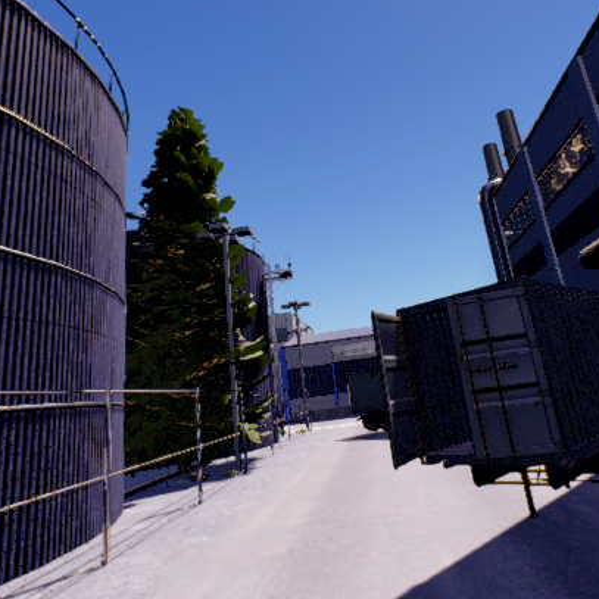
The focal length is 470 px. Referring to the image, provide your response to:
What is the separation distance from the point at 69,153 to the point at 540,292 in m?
11.4

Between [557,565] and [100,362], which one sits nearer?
[557,565]

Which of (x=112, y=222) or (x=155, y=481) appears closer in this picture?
(x=112, y=222)

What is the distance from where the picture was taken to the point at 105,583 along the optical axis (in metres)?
8.56

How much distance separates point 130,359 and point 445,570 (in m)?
17.4

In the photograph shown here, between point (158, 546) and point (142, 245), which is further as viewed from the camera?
point (142, 245)

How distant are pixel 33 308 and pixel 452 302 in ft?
28.6

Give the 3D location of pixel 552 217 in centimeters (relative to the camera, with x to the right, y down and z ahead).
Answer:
(1390, -455, 2450)

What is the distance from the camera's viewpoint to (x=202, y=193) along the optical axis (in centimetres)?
2492

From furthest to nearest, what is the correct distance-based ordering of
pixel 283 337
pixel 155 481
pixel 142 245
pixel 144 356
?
pixel 283 337
pixel 142 245
pixel 144 356
pixel 155 481

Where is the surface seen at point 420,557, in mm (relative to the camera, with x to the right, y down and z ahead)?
(1919, 3964, 7754)

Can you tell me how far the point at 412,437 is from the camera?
7.28 meters

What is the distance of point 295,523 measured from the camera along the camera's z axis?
1101cm

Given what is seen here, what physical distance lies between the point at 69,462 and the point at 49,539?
144 cm

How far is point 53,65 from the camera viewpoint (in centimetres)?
1184

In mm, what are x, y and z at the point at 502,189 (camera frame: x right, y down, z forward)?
(14506, -7915, 31881)

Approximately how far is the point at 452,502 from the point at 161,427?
45.0 ft

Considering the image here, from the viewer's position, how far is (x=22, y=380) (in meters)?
10.1

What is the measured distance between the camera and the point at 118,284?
14.7 meters

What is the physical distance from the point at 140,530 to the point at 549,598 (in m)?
9.26

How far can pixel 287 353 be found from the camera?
5817 cm

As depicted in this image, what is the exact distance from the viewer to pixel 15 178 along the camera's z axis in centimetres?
1040

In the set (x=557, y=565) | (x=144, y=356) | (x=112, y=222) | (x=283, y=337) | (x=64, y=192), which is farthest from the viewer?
(x=283, y=337)
